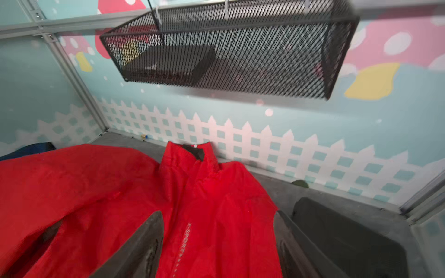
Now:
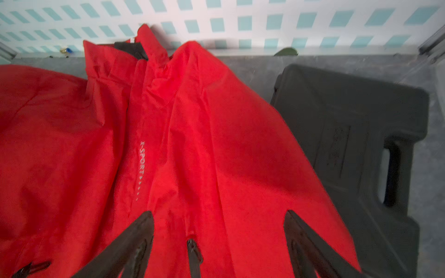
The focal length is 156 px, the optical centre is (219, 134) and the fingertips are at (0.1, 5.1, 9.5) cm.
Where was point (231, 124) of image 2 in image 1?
[265, 231]
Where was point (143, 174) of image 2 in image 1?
[183, 252]
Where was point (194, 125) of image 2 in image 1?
[234, 222]
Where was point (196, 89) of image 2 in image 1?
[239, 196]
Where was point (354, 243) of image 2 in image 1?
out of view
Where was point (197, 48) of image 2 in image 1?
[242, 168]
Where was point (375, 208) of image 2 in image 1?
out of view
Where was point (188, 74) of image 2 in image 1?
[234, 184]
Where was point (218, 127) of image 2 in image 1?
[256, 231]
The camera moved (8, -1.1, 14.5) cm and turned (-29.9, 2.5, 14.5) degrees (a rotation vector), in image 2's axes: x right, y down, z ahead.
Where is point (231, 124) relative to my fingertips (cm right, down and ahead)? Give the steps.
Same point in image 1: (265, 231)
Lens distortion: small
Without the rotation = (265, 231) rotated by (29.9, -2.5, -14.5) degrees = (262, 129)
Shift in x = 262 - 231 = 31 px
Pixels from centre = 262 - 219 = 43 px
Depth = (focal length * move right - pixels from centre * move ahead) / shift = (156 * 8 - 43 * 14.5) / 31 = (1248 - 623.5) / 31 = 624.5 / 31 = 20.1 cm
Right of the camera = (x - centre x) * depth / focal length = (231 - 219) * 20.1 / 156 = 1.5 cm
Down from the camera = (y - centre y) * depth / focal length = (124 - 134) * 20.1 / 156 = -1.3 cm
From the fingertips = (right, down, depth) - fingertips = (1.5, -1.3, 20.1) - (0.1, 5.1, 9.5) = (1.4, -6.4, 10.6) cm
Is that point where the fingertips would close? no
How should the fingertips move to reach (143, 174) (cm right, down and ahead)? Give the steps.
Same point in image 1: (183, 252)
Lens distortion: small
Without the rotation = (183, 252) rotated by (29.9, -2.5, -14.5) degrees = (199, 159)
Shift in x = 199 - 143 = 56 px
Pixels from centre = 199 - 219 = -20 px
Depth = (focal length * move right - pixels from centre * move ahead) / shift = (156 * 8 - (-20) * 14.5) / 56 = (1248 - (-290)) / 56 = 1538 / 56 = 27.5 cm
Right of the camera ≈ -13.3 cm
Down from the camera ≈ 6.5 cm
From the fingertips = (right, down, depth) - fingertips = (-13.3, 6.5, 27.5) - (0.1, 5.1, 9.5) = (-13.4, 1.4, 18.0) cm
Is that point where the fingertips would close? no
